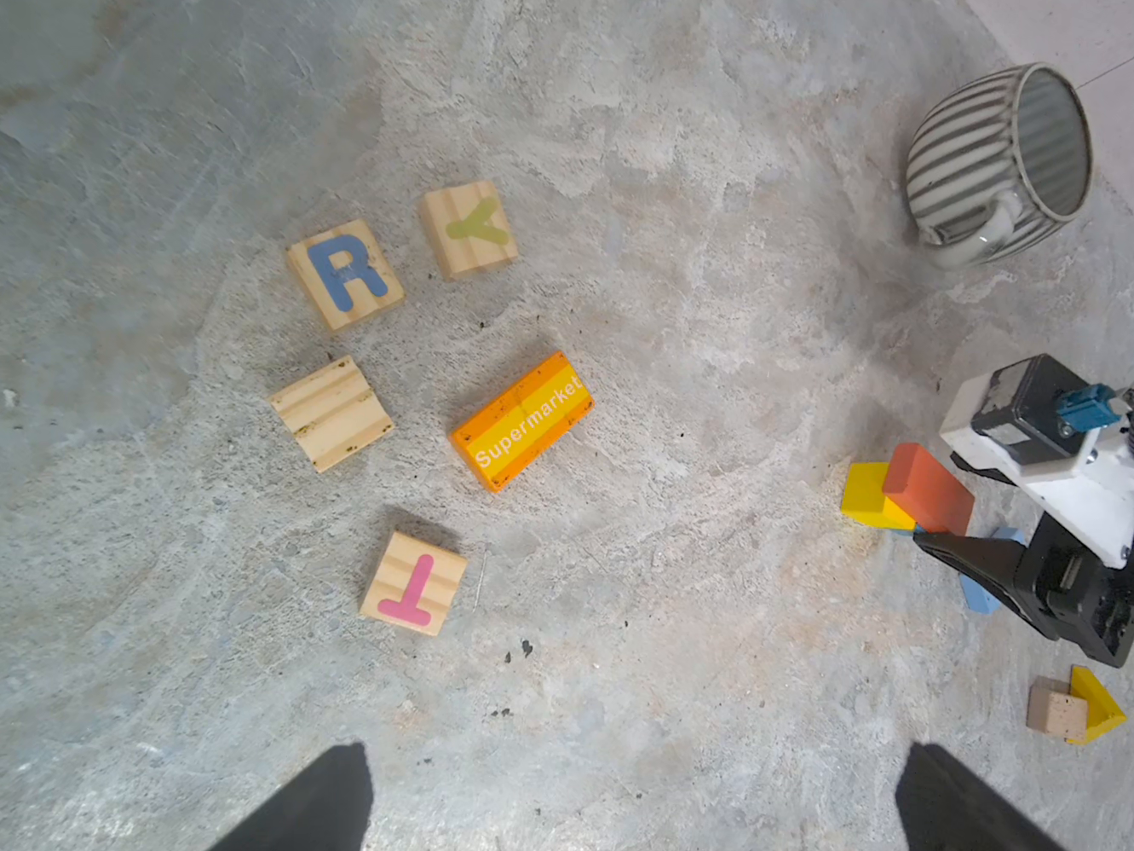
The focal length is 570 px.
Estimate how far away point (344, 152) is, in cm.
22.3
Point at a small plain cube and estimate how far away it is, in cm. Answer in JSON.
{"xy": [1055, 708], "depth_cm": 43.7}
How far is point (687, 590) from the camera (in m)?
0.293
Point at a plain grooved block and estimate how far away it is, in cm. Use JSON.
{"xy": [330, 413], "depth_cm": 20.5}
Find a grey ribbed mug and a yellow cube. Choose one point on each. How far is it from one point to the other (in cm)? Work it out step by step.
Grey ribbed mug: pixel (998, 157), depth ~ 32.2 cm
Yellow cube: pixel (866, 490), depth ~ 33.7 cm
Gap across the image ~ 18.9 cm
Depth gap = 33.7 - 32.2 = 1.5 cm
Distance = sqrt(gap across the image**2 + depth gap**2) = sqrt(18.9**2 + 1.5**2) = 19.0 cm
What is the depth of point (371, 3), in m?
0.228
